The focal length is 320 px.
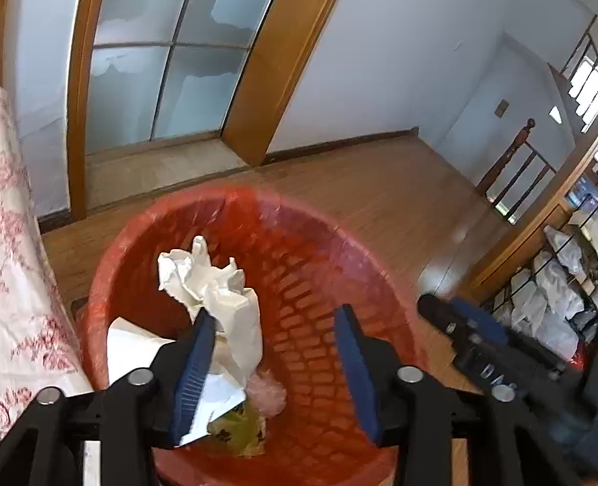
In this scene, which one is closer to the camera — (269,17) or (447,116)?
(269,17)

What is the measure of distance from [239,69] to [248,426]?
1606 mm

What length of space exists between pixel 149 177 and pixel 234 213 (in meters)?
1.212

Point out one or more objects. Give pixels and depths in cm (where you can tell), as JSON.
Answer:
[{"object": "crumpled white tissue", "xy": [220, 295]}, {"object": "red plastic basket", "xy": [110, 270], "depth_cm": 19.6}]

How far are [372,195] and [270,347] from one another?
1772 mm

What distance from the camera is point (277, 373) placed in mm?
444

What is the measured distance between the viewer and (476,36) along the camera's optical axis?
269.5cm

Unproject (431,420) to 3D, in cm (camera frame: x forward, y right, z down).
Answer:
(6.2, 3.1, 4.1)

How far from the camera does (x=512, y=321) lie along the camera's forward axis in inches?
51.56

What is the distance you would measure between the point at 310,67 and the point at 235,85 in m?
0.415

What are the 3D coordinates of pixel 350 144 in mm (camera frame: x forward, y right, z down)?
(2478, 420, -776)

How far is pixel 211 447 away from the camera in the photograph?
0.308 metres

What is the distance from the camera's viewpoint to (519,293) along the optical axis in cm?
137.1

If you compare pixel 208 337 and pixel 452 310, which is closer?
pixel 208 337

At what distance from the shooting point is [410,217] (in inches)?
82.75

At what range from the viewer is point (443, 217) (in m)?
2.386

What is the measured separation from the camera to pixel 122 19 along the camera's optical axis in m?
0.829

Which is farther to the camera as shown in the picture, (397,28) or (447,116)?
(447,116)
